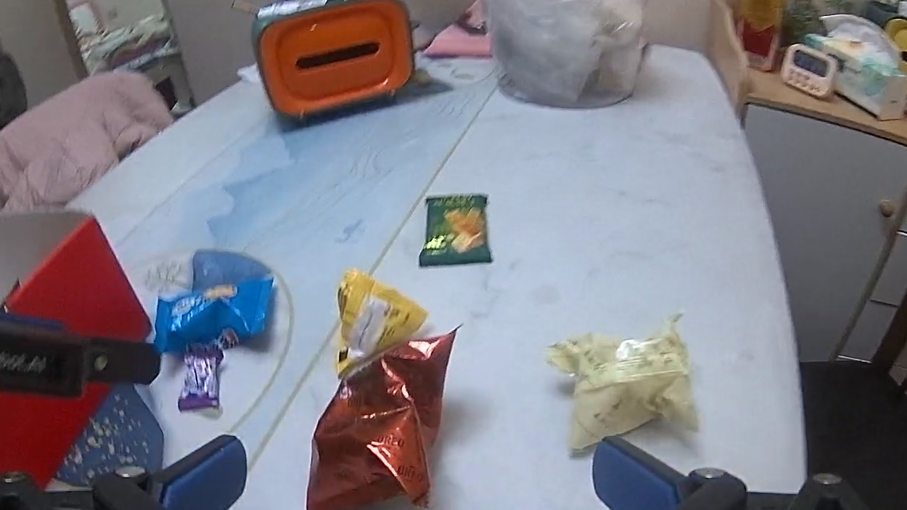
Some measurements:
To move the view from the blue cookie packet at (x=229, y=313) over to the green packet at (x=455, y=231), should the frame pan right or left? right
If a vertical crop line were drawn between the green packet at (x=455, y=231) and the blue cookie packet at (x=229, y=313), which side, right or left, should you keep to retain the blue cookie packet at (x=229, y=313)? left
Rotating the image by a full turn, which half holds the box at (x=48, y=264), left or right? left
